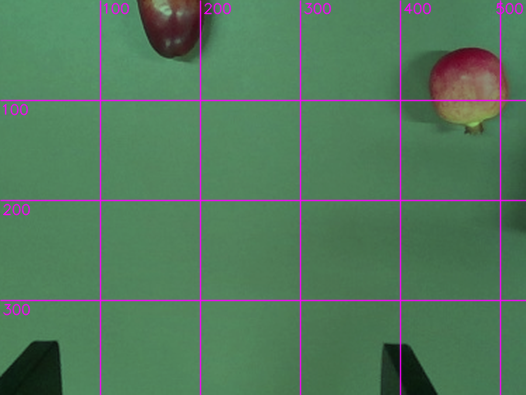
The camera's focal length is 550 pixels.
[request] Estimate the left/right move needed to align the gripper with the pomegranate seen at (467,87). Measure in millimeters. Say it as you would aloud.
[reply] Right by two hundred fifteen millimetres
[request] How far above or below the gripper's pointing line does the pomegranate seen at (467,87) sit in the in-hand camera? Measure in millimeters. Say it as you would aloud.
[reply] Up by one hundred six millimetres
